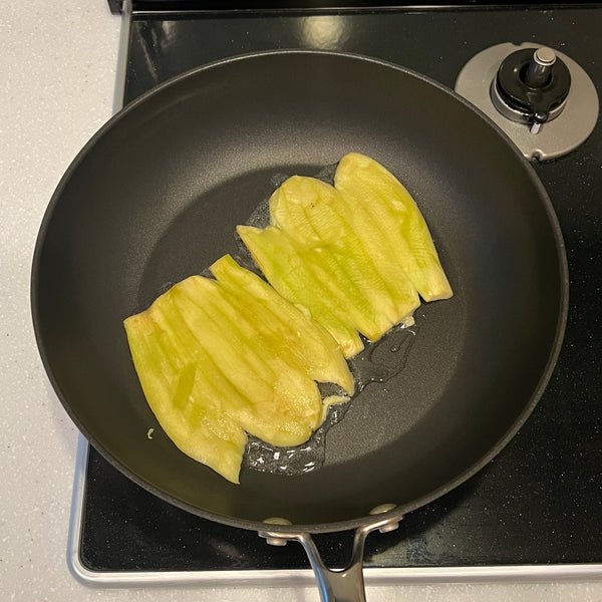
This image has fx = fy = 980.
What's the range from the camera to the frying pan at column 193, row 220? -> 0.624 m
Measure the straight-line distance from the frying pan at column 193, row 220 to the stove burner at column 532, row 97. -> 0.231 m
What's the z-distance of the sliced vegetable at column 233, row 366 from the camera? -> 0.571 m
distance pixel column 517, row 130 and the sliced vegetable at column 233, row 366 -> 0.243 m
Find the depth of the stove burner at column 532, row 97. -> 0.628 m
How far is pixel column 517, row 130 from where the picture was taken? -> 0.638 m
